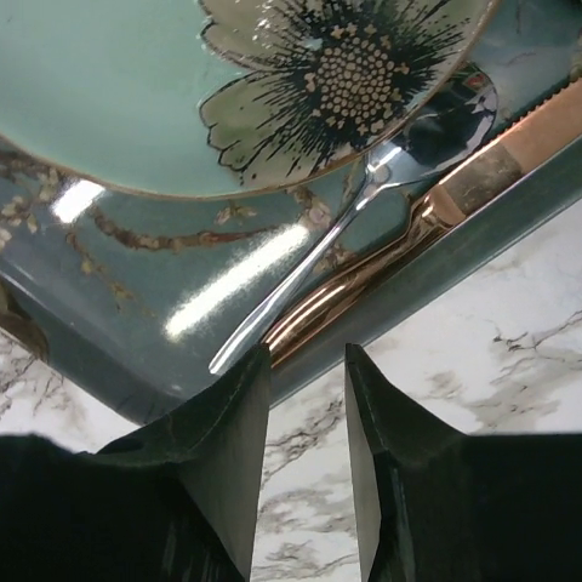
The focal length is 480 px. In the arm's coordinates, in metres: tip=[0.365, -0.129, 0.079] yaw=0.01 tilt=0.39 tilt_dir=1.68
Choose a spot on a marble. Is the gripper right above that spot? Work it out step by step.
Marble: pixel (580, 332)
Going straight down, the gripper lands at: (316, 274)
Gap right in the image ≈ 0.123 m
Gap up in the image ≈ -0.032 m
Image right, in the arm's axes = (cos(yaw), sin(yaw)) = (cos(0.01), sin(0.01)) = (1.000, 0.010)
Image up, in the arm's axes = (-sin(yaw), cos(yaw)) = (-0.010, 1.000)
Move = gap right × image right + gap up × image up = 0.123 × (1.000, 0.010) + (-0.032) × (-0.010, 1.000) = (0.123, -0.031) m
New position = tip + move = (0.365, -0.129) + (0.123, -0.031) = (0.488, -0.160) m
Distance to move = √(0.123² + (-0.031)²) = 0.127 m
Lined up (within 0.02 m)? 0.127 ≥ 0.02, so no
